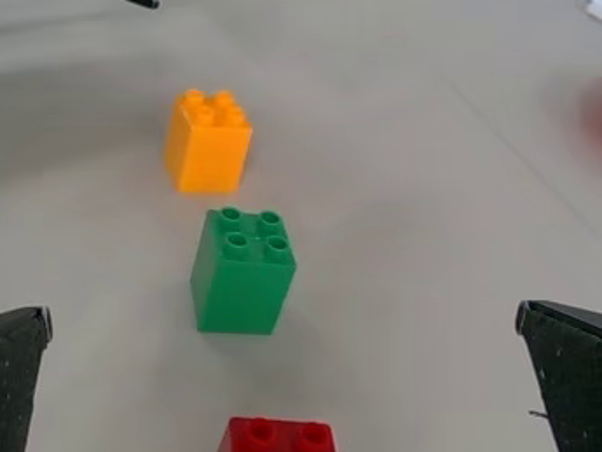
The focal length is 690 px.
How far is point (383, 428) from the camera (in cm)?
25.5
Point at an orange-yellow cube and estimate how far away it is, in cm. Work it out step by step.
Position in the image: (210, 131)
Edges: (204, 193), (212, 99)
Apparent span = sqrt((212 - 204)^2 + (193 - 99)^2) = 94 px
Actual span: about 4.5 cm
Distance = focal length * actual span / apparent span = 690 * 4.5 / 94 = 33.0 cm
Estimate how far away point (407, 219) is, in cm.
36.8
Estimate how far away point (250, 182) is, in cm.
35.9
